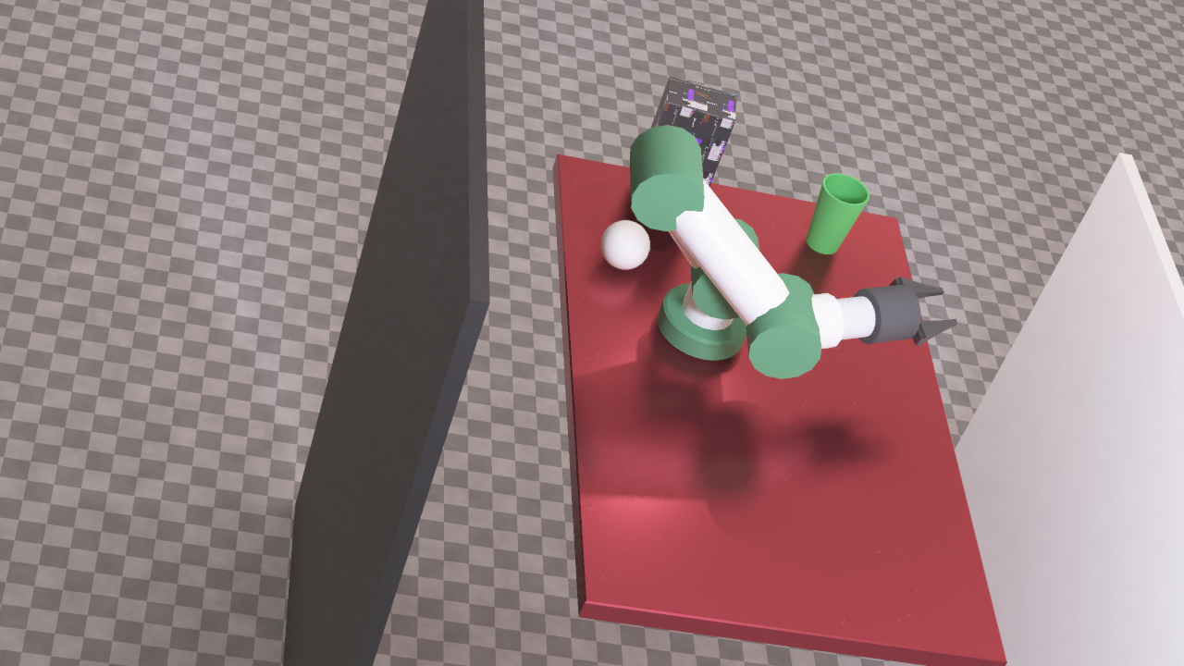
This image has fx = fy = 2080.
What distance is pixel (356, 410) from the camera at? About 2.82 meters
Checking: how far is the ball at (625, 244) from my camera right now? About 2.78 meters
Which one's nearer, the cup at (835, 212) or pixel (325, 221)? The cup at (835, 212)
